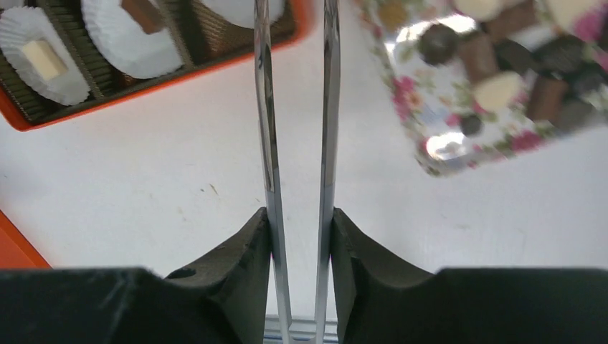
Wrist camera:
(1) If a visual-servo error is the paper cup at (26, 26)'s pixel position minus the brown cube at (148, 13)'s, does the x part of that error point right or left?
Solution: Left
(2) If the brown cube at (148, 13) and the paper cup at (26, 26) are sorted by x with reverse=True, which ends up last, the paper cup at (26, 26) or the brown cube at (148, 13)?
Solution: The paper cup
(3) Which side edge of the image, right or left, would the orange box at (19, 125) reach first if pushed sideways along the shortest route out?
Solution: Left
